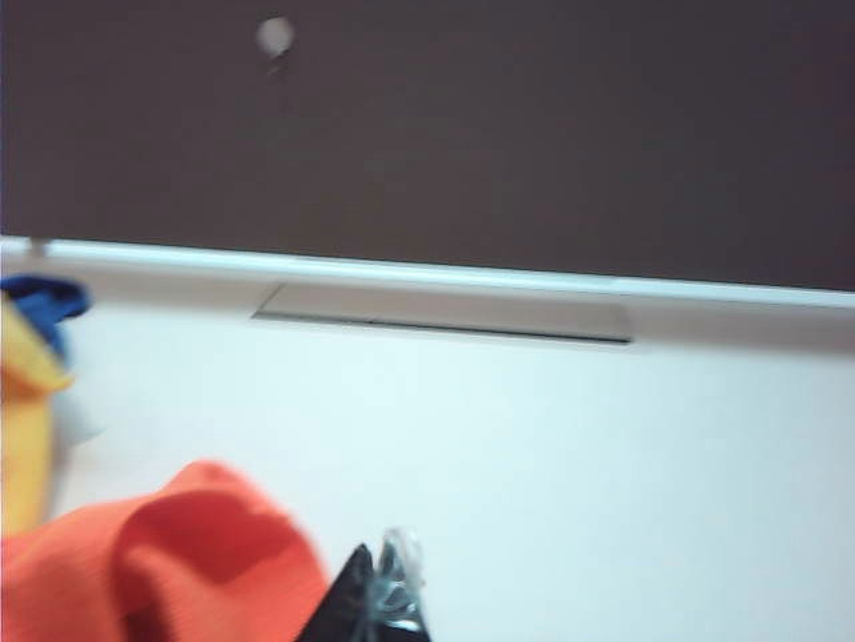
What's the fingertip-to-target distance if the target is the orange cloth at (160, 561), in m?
I estimate 0.193 m.
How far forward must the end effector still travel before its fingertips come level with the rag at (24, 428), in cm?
Close to 20.5 cm.
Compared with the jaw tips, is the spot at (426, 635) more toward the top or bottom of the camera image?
The spot at (426, 635) is closer to the bottom edge than the jaw tips.
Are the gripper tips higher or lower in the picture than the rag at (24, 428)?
In the picture, the gripper tips appear lower than the rag at (24, 428).
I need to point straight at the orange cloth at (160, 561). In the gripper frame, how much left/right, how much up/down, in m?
Move 0.104 m left and 0.132 m down.
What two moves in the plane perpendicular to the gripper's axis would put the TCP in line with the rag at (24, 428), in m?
The gripper should go 0.237 m left and 0.161 m down.
